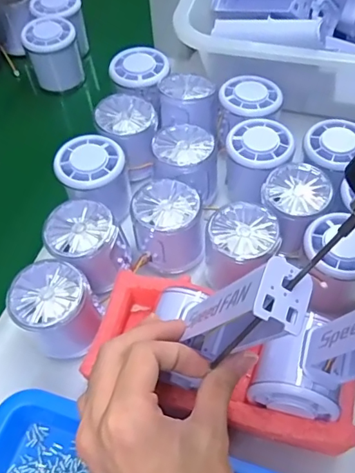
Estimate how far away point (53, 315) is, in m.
0.332
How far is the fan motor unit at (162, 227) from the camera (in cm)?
39.7
